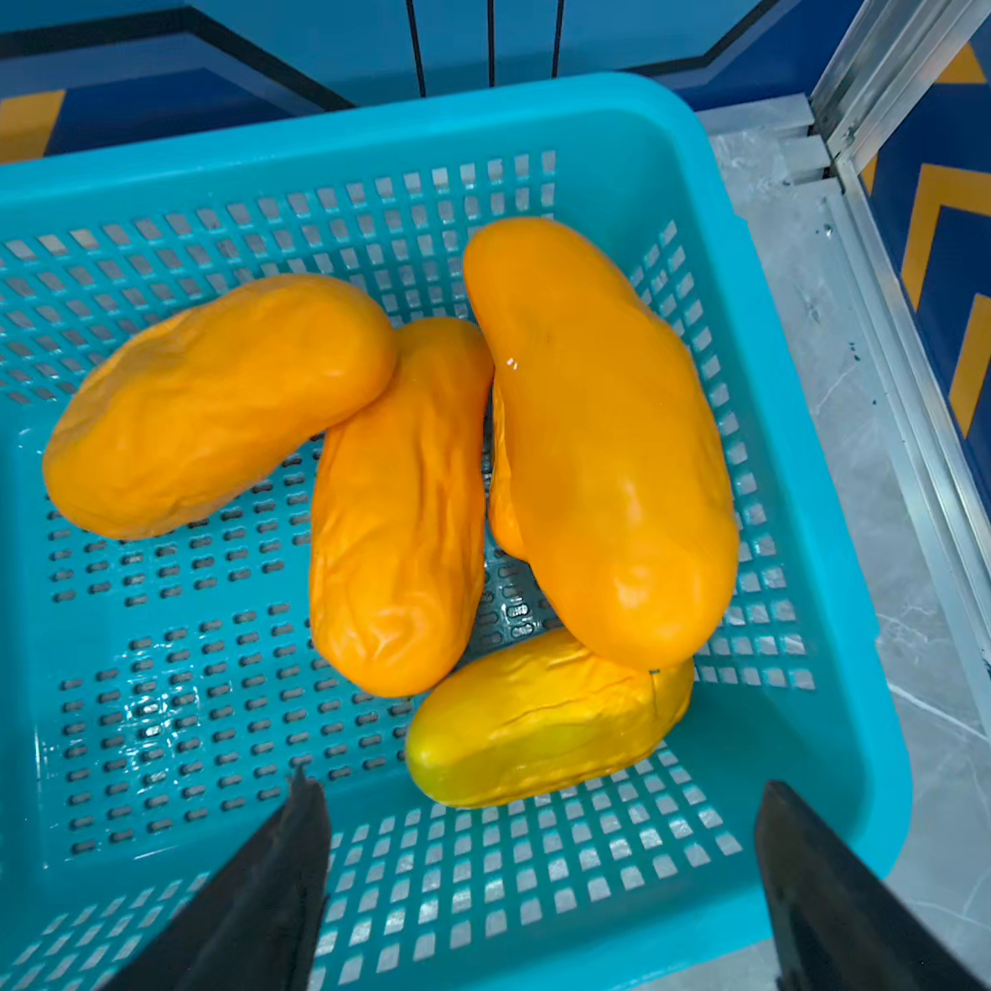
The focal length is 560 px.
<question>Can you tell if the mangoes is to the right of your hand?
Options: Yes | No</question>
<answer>No</answer>
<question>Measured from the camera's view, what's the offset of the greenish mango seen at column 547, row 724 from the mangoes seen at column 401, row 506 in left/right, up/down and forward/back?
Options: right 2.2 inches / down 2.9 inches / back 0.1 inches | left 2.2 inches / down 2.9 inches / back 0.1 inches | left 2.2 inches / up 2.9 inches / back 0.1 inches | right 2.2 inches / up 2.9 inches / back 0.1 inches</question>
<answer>right 2.2 inches / down 2.9 inches / back 0.1 inches</answer>
